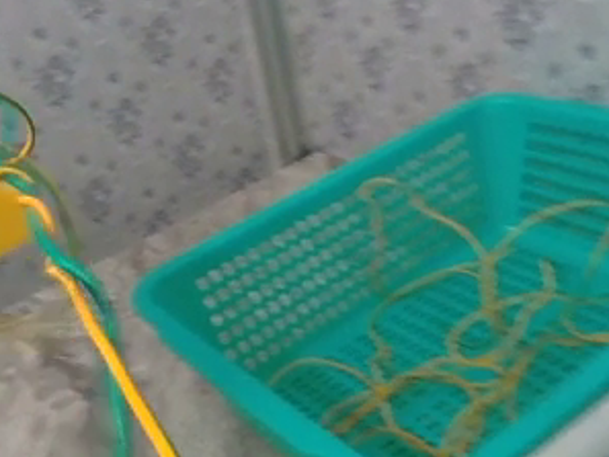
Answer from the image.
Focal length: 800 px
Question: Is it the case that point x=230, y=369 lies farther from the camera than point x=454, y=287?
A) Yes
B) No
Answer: B

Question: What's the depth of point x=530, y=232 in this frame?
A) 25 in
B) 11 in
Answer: A

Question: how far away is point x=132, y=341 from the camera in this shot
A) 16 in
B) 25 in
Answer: B

